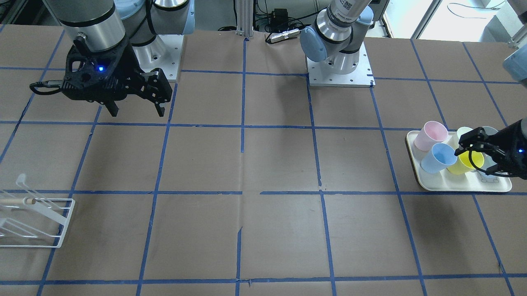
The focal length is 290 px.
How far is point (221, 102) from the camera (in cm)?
102.2
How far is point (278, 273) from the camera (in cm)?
74.6
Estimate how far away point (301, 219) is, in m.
0.82
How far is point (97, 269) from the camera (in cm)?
73.1
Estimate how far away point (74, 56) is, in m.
0.41
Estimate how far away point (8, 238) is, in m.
0.75
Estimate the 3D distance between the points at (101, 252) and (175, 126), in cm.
42.4
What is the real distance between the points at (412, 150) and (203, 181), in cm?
68.5
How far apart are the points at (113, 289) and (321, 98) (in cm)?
85.7
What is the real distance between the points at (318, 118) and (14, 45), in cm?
118.7
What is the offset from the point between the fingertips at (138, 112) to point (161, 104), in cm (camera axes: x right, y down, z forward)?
5.6, -1.1, -3.0
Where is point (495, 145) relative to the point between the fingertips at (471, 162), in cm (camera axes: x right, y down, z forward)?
-0.8, -4.3, -8.8
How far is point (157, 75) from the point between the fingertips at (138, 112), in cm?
12.0
